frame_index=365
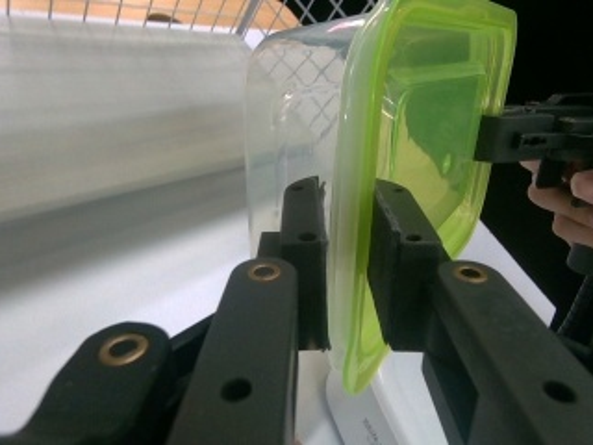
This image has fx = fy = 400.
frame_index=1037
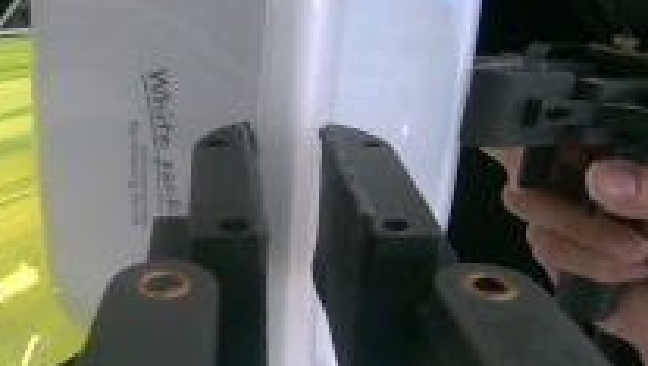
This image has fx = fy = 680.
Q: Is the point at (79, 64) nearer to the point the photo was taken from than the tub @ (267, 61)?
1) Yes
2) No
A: 2
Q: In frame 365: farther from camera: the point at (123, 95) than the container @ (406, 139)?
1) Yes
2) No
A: 1
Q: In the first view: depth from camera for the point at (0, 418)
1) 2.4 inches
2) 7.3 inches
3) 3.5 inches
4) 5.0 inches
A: 2
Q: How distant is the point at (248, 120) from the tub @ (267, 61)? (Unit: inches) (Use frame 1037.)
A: 0.6 inches
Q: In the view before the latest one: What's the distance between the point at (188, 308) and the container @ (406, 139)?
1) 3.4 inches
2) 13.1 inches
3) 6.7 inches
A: 3
